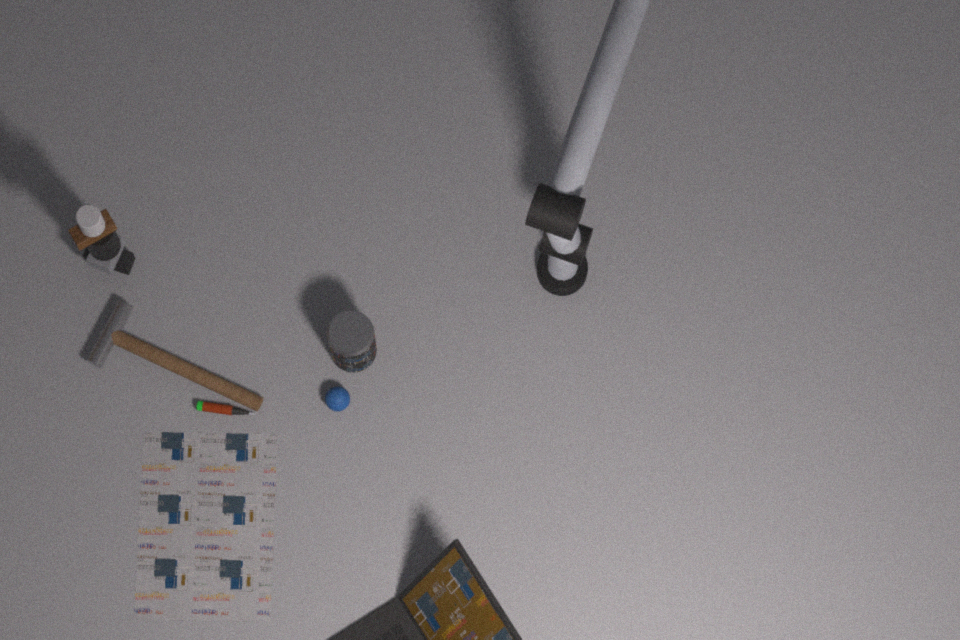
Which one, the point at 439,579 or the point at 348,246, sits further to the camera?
the point at 348,246

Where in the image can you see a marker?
(221, 409)

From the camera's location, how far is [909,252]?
3.888 metres

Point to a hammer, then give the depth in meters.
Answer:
(163, 359), 3.808 meters

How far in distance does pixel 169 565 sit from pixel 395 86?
86.5 cm

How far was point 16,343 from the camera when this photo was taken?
151.21 inches

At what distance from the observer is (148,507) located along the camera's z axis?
12.369ft

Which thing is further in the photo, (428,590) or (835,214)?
(835,214)

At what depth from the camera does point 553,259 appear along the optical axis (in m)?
3.754

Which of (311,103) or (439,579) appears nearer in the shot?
(439,579)

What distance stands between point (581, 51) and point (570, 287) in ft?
1.370

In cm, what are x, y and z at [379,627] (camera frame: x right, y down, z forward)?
(-15.4, 47.2, 370.9)

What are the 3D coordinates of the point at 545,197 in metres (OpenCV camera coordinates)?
(0.089, -0.167, 3.293)

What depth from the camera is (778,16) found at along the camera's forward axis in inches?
157.37

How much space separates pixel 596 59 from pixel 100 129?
3.145 feet

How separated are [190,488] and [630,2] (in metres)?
1.042

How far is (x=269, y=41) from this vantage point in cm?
398.1

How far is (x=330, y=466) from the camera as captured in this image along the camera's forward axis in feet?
12.431

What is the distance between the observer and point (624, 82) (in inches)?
156.08
